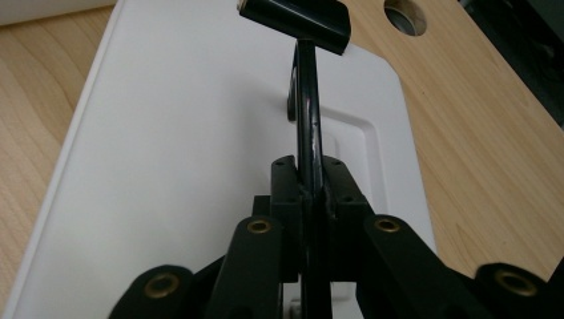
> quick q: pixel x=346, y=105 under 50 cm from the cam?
yes
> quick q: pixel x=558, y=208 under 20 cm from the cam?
no
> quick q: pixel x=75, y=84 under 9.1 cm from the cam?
no
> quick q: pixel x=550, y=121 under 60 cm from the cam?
yes
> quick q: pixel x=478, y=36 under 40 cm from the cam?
yes
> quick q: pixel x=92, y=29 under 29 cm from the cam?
yes
